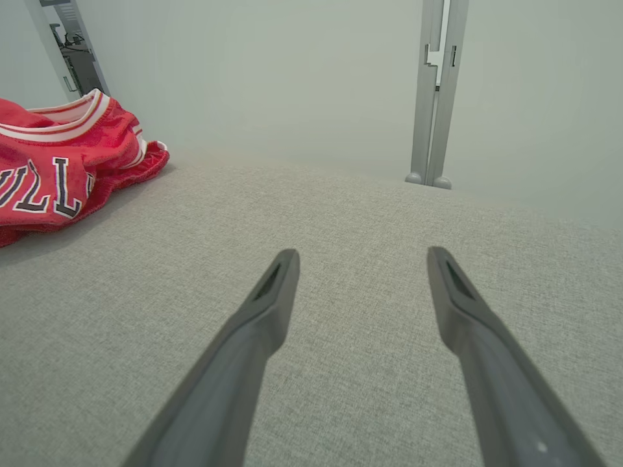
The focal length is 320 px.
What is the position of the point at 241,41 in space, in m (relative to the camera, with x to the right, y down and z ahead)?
(-0.164, -0.455, 0.771)

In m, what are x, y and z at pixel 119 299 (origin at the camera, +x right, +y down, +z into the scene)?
(-0.153, 0.053, 0.272)

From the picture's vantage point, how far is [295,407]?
0.596ft

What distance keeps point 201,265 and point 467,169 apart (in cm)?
58.9

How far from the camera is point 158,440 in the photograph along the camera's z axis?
5.7 centimetres

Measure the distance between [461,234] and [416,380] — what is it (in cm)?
16.0

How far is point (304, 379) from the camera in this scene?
0.635 feet

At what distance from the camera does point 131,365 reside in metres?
0.221

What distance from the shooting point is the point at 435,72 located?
0.592 m

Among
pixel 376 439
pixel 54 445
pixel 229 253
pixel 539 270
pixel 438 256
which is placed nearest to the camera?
pixel 438 256

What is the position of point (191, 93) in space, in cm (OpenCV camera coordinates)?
(-33.2, -39.1, 93.1)

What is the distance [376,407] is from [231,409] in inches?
5.39

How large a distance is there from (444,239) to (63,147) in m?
0.416

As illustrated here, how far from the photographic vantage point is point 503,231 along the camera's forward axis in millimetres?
294

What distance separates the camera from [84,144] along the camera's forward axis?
40.3cm

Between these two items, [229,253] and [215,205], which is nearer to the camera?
[229,253]

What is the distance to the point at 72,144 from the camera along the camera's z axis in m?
0.396

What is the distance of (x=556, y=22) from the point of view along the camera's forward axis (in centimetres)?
45.8

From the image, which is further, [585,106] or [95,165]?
[585,106]

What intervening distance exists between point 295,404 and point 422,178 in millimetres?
637

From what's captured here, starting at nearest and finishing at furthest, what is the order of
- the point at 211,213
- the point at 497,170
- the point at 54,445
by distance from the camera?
the point at 54,445
the point at 211,213
the point at 497,170

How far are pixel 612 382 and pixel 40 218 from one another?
472mm

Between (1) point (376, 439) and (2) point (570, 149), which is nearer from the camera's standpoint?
(1) point (376, 439)
